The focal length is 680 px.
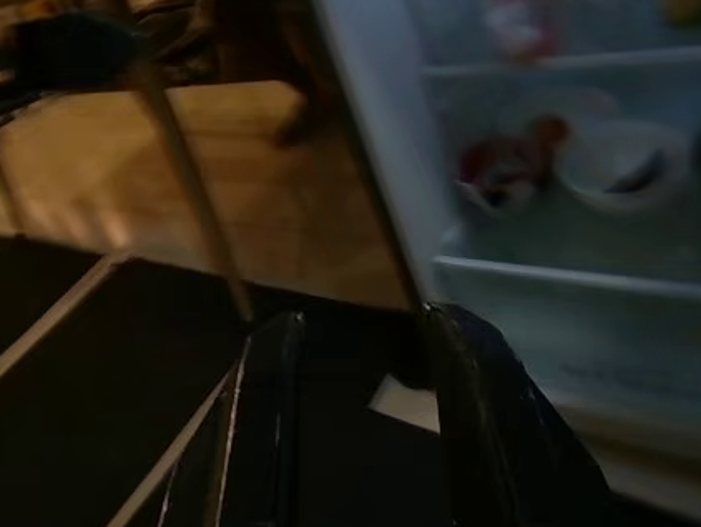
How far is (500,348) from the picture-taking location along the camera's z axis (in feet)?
0.317

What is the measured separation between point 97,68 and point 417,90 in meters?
0.510

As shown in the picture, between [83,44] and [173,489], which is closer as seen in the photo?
[173,489]

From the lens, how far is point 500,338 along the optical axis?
101mm

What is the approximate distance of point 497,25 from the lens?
61.4 cm

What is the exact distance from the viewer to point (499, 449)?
7.7cm

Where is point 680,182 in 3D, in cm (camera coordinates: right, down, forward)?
(31.2, -7.8, 64.1)

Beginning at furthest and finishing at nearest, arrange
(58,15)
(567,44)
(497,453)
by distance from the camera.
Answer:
(567,44)
(58,15)
(497,453)

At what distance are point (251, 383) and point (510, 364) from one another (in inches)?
1.39

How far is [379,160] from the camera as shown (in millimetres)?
688

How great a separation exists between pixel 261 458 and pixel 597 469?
0.130 feet

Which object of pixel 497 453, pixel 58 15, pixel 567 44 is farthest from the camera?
pixel 567 44

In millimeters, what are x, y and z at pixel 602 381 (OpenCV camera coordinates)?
(247, 116, 677)

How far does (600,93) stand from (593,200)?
4.17 inches

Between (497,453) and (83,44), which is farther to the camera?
(83,44)

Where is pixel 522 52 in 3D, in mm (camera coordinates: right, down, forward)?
(162, -200, 622)

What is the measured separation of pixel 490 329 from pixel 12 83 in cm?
21.9

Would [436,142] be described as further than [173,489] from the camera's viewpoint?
Yes

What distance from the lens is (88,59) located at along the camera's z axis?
0.246 metres

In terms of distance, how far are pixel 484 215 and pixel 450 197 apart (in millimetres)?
44

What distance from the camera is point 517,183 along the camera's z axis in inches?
28.54

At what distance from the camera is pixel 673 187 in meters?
0.642

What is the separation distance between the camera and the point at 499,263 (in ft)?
2.118
